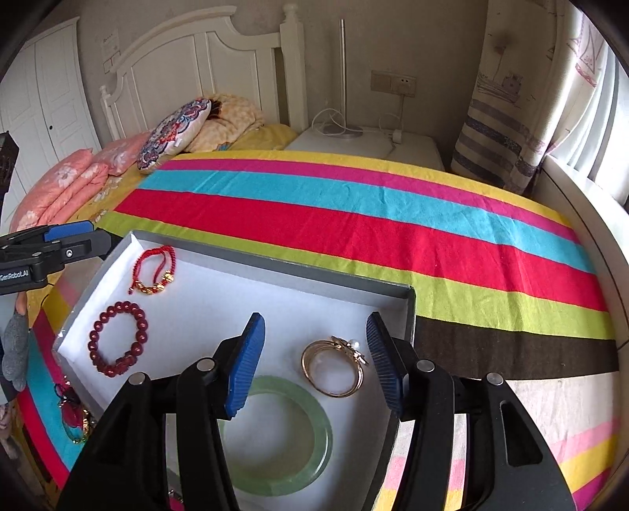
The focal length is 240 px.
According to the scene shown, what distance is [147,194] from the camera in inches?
13.10

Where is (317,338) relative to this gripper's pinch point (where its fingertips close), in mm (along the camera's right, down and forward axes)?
(0, 18, 34)

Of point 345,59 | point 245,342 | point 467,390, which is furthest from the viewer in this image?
point 345,59

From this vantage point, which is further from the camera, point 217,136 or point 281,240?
point 217,136

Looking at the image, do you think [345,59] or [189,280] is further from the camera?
[345,59]

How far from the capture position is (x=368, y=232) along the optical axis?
0.774ft

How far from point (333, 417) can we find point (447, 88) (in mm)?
1020

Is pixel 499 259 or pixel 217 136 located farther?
pixel 217 136

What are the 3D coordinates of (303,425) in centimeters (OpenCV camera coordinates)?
(-0.8, 10.0, 12.1)

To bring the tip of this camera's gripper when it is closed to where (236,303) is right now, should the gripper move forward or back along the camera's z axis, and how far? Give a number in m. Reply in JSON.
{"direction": "forward", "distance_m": 0.055}

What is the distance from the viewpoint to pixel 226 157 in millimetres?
388

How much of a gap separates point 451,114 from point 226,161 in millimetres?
855

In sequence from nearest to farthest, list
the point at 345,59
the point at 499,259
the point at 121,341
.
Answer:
1. the point at 121,341
2. the point at 499,259
3. the point at 345,59

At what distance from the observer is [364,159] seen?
34.5 cm

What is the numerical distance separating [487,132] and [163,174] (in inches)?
30.97

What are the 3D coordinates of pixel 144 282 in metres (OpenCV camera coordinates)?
(-0.175, 0.023, 0.201)

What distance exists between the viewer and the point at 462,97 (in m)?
0.64

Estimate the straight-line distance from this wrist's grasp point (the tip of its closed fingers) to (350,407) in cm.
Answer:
5.9

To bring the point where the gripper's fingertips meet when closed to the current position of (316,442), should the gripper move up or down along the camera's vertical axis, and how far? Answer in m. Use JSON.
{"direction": "down", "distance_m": 0.062}

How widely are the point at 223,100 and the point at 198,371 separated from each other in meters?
1.10

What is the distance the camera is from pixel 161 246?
0.21m

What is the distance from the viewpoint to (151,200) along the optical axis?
1.040ft

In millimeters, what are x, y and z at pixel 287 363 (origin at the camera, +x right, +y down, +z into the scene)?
(-19, 69, 151)

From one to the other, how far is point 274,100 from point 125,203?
2.609ft

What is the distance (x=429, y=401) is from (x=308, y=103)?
106.0 cm

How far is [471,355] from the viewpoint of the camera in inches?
5.72

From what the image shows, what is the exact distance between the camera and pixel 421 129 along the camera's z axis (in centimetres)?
80.6
